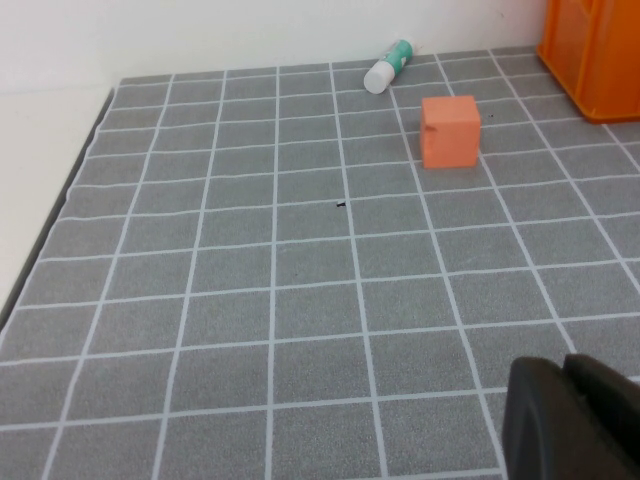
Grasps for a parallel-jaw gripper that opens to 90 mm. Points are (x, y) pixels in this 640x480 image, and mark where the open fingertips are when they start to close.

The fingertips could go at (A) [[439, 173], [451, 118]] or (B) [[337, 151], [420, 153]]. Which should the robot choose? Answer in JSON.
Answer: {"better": "A", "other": "finger_hits_object"}

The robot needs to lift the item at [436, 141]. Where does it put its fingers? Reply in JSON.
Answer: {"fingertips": [[404, 145], [489, 144]]}

